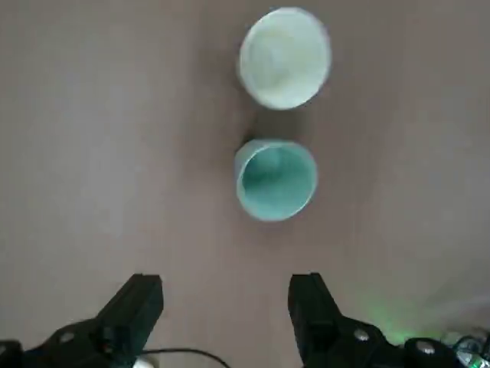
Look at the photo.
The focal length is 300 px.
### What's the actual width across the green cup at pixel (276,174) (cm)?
7.9cm

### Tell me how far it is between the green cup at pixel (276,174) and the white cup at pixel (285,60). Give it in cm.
12.7cm

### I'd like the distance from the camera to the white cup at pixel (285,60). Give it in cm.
31.8cm

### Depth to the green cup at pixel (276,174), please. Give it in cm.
35.7cm

